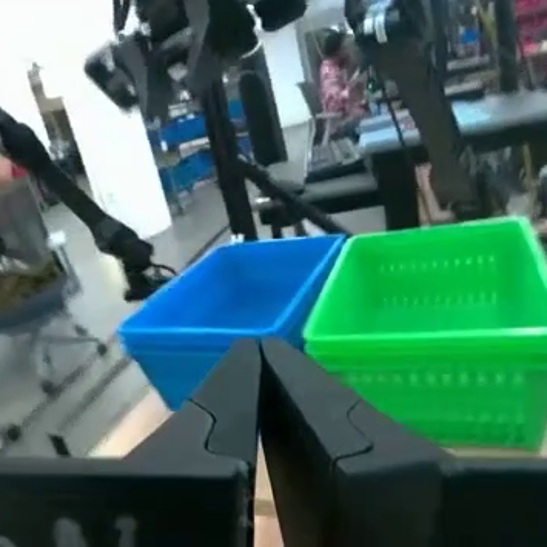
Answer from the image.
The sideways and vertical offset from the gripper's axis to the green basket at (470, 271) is 6.8 in to the right and 2.7 in down.
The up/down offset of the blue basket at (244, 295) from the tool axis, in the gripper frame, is 4.8 in down.
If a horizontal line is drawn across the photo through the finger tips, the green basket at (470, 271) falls above it.
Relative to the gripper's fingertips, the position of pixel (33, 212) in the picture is higher.
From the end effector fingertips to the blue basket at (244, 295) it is 13.4 in.
